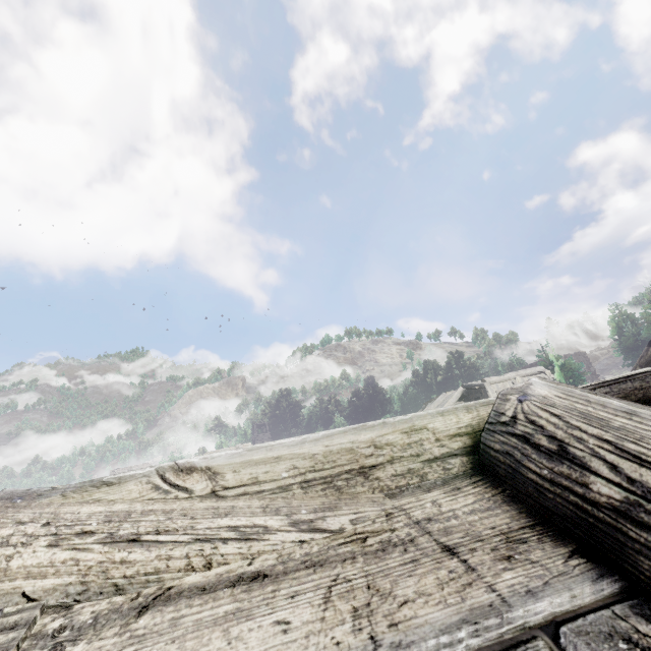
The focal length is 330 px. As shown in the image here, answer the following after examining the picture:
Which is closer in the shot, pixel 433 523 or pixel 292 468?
pixel 433 523

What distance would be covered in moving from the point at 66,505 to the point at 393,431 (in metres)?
1.20

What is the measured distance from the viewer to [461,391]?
22453 mm

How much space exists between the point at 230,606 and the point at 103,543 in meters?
0.45

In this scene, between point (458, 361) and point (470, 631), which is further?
point (458, 361)

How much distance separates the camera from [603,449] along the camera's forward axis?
36.3 inches

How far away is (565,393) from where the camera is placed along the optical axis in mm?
1186

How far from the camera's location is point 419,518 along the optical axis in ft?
3.61

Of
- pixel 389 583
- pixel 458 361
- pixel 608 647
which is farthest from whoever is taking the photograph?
pixel 458 361

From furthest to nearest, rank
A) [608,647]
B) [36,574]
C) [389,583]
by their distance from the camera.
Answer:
1. [36,574]
2. [389,583]
3. [608,647]

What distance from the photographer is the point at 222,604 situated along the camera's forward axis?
2.91 ft

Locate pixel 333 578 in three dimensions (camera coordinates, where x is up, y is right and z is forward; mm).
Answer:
(-717, 22, 923)

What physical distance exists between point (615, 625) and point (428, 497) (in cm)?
54

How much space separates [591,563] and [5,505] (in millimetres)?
1805

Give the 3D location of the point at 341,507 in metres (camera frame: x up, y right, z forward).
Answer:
(-0.65, 0.06, 1.16)

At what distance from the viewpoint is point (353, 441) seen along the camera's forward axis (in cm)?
132

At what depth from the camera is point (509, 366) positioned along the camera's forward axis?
257 feet

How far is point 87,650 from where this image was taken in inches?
32.1

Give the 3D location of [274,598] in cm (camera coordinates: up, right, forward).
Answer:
(-74, -14, 89)

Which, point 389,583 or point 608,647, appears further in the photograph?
point 389,583

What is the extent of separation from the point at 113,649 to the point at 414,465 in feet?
3.42

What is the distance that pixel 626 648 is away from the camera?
0.68 meters

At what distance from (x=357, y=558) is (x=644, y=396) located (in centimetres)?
344
